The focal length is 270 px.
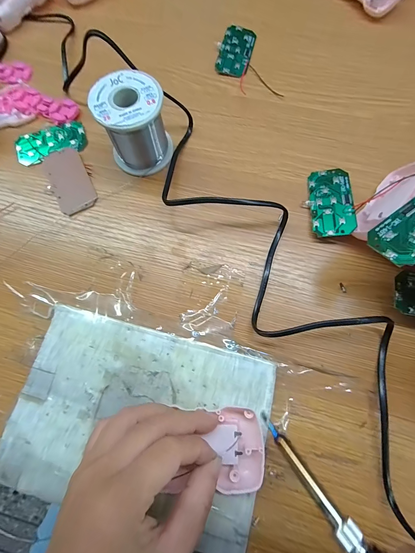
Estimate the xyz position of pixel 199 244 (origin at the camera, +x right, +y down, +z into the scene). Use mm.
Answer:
(-7, -31, 257)

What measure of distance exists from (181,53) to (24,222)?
271mm

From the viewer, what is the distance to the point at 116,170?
281 millimetres

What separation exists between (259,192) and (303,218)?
0.167 ft

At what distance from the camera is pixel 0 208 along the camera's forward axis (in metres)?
0.27

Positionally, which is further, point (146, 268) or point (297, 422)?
point (146, 268)

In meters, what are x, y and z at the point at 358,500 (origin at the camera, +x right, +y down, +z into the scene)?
(0.113, 0.167, 0.200)

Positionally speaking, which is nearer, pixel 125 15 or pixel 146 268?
pixel 146 268

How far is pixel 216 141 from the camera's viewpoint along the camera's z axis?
11.33 inches

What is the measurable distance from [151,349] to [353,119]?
318 millimetres

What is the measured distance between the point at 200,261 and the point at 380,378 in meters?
0.18

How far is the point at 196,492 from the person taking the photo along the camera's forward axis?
0.16m

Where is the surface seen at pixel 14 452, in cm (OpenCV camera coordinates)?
(-14.9, 13.7, 20.8)

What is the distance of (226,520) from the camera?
194mm

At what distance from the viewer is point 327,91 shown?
0.997 feet

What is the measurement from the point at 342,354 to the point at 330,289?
0.06 meters

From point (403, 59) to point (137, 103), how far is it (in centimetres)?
32.7

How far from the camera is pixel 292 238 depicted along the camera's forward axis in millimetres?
257

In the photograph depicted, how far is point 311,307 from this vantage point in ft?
0.78

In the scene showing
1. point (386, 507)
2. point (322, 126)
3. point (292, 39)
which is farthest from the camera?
point (292, 39)

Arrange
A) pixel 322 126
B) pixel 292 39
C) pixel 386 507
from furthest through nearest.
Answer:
pixel 292 39 → pixel 322 126 → pixel 386 507

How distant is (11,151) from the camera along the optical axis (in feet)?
0.97
